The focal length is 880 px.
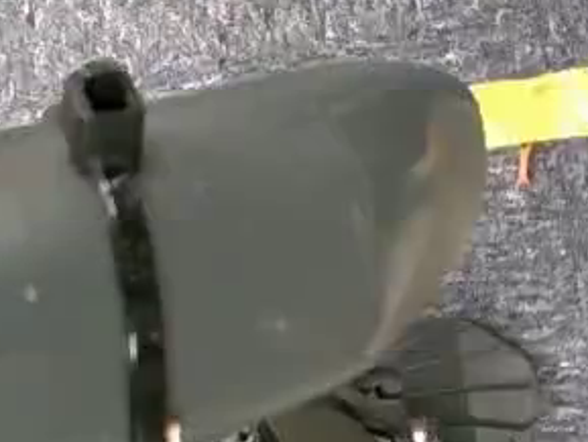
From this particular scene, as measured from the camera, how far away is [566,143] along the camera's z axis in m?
0.605

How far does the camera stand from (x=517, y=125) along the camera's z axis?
2.007ft

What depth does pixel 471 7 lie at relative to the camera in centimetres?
61.5

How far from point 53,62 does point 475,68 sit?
1.099 feet

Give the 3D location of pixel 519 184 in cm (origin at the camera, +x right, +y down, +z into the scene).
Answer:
(14.7, -2.6, 61.4)

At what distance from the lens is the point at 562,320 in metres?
0.614

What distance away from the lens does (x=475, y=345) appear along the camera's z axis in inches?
24.64

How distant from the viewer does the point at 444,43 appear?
24.49 inches

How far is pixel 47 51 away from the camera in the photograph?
2.319 ft

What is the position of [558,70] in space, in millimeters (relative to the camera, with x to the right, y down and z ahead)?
(170, -100, 603)

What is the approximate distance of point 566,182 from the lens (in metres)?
0.607

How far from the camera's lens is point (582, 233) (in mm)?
607

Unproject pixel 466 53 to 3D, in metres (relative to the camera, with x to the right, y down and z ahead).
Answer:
(0.115, -0.115, 0.618)
